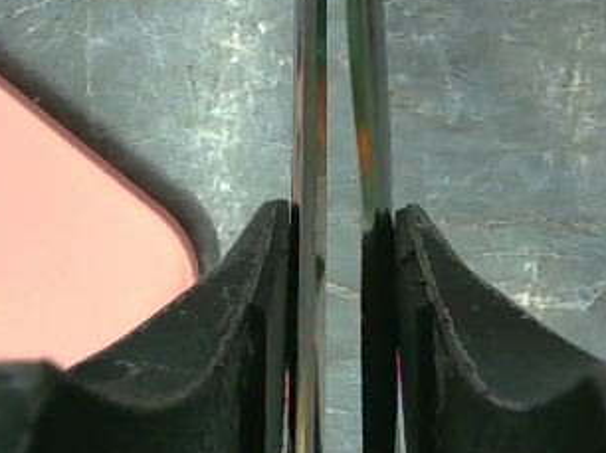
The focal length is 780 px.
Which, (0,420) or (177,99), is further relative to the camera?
(177,99)

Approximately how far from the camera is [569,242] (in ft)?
0.905

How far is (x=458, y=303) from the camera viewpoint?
0.319 ft

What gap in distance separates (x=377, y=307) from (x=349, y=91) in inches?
5.67

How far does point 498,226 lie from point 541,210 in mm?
17

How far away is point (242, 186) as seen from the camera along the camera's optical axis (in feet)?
0.980

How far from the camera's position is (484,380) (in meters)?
0.072

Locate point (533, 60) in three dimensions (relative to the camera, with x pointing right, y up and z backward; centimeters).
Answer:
(7.9, 5.7, -25.6)

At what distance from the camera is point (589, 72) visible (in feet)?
0.830

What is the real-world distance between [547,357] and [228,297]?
0.041 metres

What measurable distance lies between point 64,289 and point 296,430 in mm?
220

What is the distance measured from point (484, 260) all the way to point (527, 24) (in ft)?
0.287

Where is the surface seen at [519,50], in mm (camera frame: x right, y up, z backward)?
(74, 60, -256)

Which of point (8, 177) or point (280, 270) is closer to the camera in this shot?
point (280, 270)

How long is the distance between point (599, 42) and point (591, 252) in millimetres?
76

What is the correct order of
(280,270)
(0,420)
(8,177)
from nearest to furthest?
(0,420) → (280,270) → (8,177)

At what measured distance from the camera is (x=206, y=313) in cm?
9.7

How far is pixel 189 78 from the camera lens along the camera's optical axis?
0.288 metres

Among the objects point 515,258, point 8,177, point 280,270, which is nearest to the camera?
point 280,270

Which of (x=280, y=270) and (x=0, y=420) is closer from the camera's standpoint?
(x=0, y=420)

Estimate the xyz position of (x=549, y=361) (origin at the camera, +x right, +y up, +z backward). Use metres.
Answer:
(0.025, -0.013, -0.078)

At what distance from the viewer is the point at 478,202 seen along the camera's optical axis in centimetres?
27.9

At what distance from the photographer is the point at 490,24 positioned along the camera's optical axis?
0.255m
